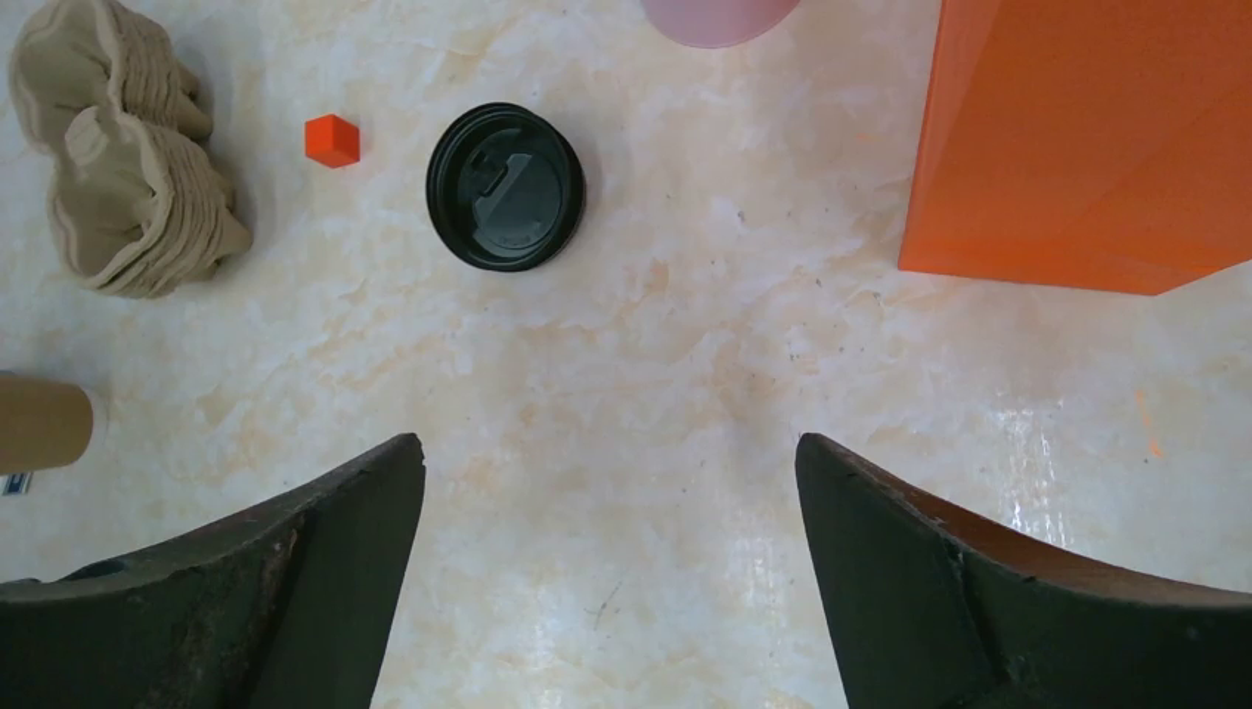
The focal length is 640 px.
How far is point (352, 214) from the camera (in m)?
0.445
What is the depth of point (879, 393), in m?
0.323
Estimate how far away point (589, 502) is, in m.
0.369
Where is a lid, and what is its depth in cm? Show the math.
Position in the image: (507, 183)
Edges: (446, 133), (562, 249)
Size in pixels = √((562 − 446)² + (249 − 133)²) = 164 px
Physical size ≈ 9.8 cm
Distance = focal length × physical size ÷ size in pixels = 640 × 9.8 ÷ 164 = 38.2 cm
